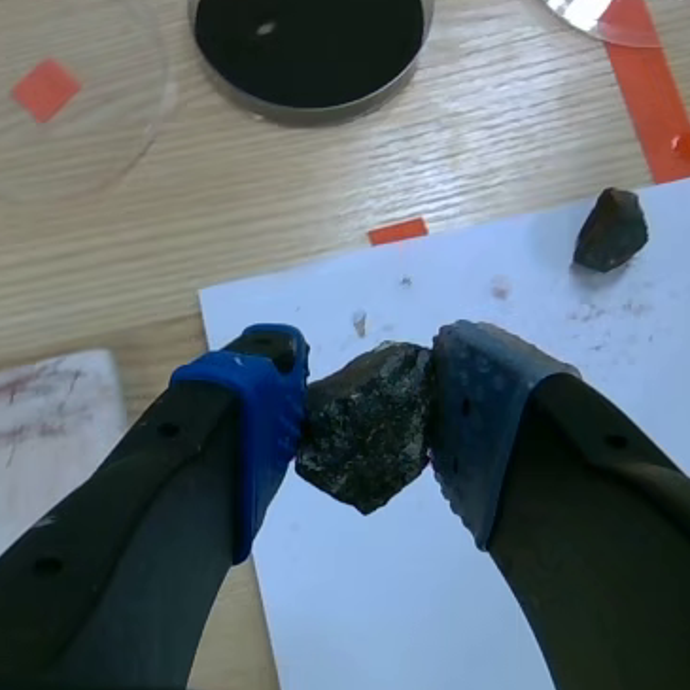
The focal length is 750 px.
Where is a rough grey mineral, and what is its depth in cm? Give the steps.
Location: (363, 447)
Edges: (360, 511), (366, 354)
Size in pixels = sqrt((366 - 360)^2 + (511 - 354)^2) = 157 px
Physical size ≈ 3.0 cm
Depth = focal length * physical size / size in pixels = 750 * 3.0 / 157 = 14.3 cm
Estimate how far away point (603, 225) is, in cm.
24.0
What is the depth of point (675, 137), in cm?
26.7
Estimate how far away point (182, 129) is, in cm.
27.4
